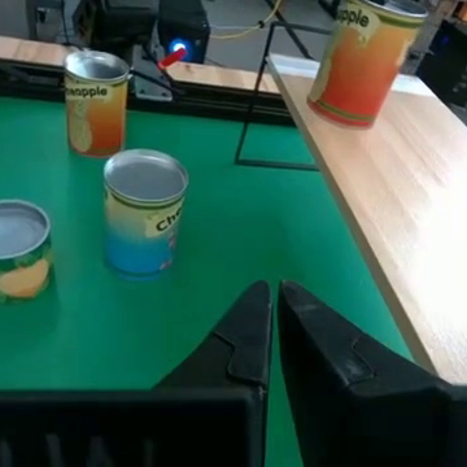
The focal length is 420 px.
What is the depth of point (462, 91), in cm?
336.8
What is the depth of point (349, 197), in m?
0.299
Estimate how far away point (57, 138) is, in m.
0.509
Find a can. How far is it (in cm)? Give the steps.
Location: (378, 25)
Edges: (330, 40), (398, 73)
Apparent size = √((398 - 330)² + (73 - 40)²) = 76 px
Real size ≈ 6.4 cm
Distance = focal length × real size / apparent size = 420 × 6.4 / 76 = 35.4 cm
